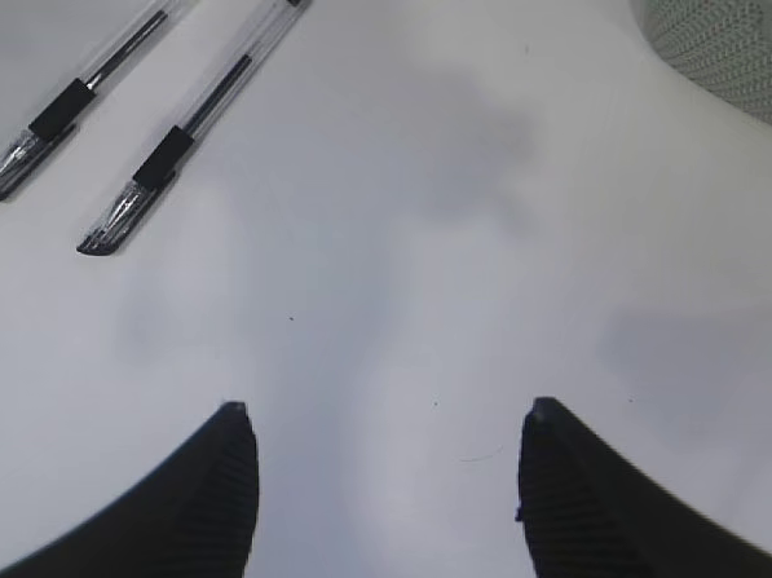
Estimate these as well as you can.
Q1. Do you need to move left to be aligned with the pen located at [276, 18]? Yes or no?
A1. yes

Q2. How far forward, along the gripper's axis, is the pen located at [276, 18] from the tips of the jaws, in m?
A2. 0.21 meters

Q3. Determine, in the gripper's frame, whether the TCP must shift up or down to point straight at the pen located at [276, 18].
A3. up

